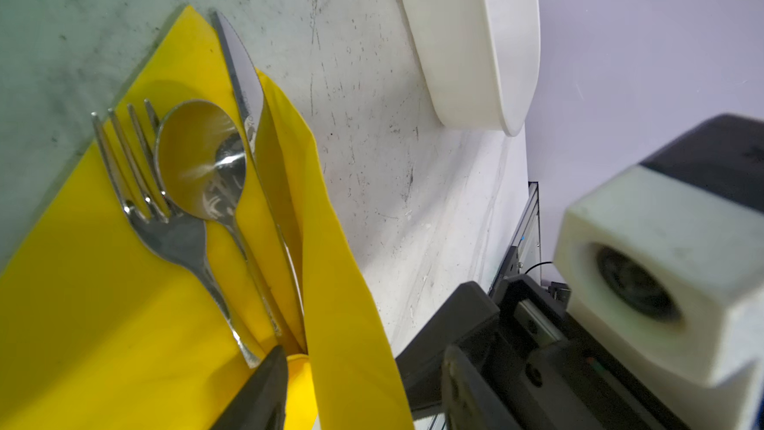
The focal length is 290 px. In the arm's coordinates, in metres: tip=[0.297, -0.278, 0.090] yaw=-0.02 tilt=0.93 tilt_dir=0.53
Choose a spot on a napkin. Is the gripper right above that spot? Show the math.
Napkin: at (73, 301)
Spot straight below the gripper: (252, 306)
Gap right in the picture: about -0.060 m
Gap up in the picture: about 0.019 m
Picture right, in the arm's axes = (cos(yaw), sin(yaw)) = (cos(-0.02), sin(-0.02)) = (1.000, -0.020)
Picture up, in the arm's axes = (-sin(yaw), cos(yaw)) = (0.020, 1.000)
Move = gap right * picture right + gap up * picture up = -0.060 * (1.000, -0.020) + 0.019 * (0.020, 1.000) = (-0.060, 0.020) m
New position = tip + move = (0.297, -0.278) + (-0.060, 0.020) = (0.237, -0.258) m
Length of the move = sqrt((-0.060)^2 + 0.020^2) = 0.063 m
Lined up (within 0.02 m)? 0.063 >= 0.02, so no
